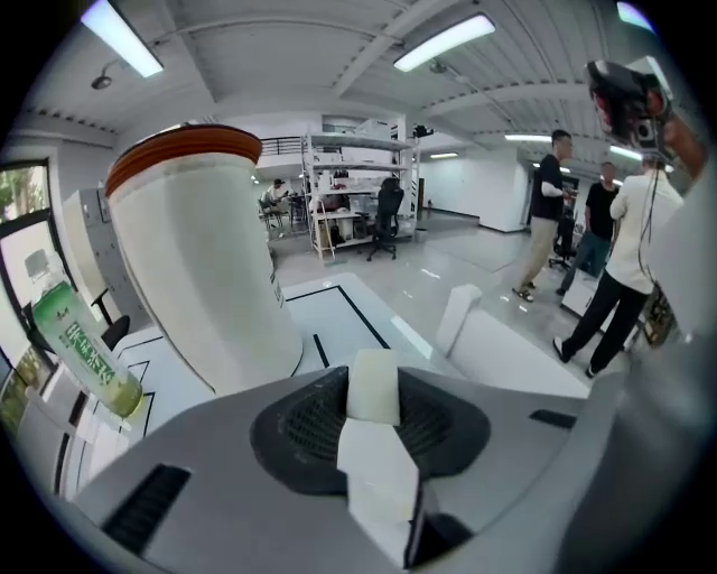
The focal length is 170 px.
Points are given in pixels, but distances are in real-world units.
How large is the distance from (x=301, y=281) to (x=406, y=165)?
307.4 cm

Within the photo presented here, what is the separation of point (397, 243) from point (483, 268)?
5.321 ft

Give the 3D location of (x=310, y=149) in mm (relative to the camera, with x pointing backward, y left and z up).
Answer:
(-1884, 692, 1854)

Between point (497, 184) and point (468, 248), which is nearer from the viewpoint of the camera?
point (468, 248)

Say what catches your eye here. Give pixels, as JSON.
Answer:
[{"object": "tall white container", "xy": [203, 268]}, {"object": "food", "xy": [374, 387]}]

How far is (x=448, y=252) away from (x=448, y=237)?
1.193 m

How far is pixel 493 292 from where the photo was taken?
1.738 metres

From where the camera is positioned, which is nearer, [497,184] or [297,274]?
[297,274]

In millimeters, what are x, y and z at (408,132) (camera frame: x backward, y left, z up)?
(-2682, -940, 3116)

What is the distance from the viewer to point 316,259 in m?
2.685

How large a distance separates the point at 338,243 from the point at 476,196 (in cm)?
543.4

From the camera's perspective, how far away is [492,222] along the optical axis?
15.684 ft

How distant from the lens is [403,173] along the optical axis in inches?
121.33

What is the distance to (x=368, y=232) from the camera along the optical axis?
8.269ft

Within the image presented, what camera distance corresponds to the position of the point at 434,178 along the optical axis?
578.1cm

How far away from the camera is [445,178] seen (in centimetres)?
545.7

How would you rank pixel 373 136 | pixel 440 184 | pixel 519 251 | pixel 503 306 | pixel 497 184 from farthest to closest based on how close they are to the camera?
pixel 440 184, pixel 497 184, pixel 519 251, pixel 373 136, pixel 503 306

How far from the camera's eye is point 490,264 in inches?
94.62
